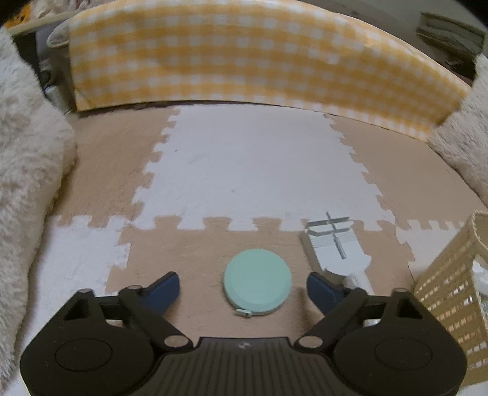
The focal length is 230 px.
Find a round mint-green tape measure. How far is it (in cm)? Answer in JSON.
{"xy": [256, 277], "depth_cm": 16.2}
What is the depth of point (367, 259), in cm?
17.0
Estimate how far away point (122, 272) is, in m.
0.166
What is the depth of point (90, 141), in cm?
29.1
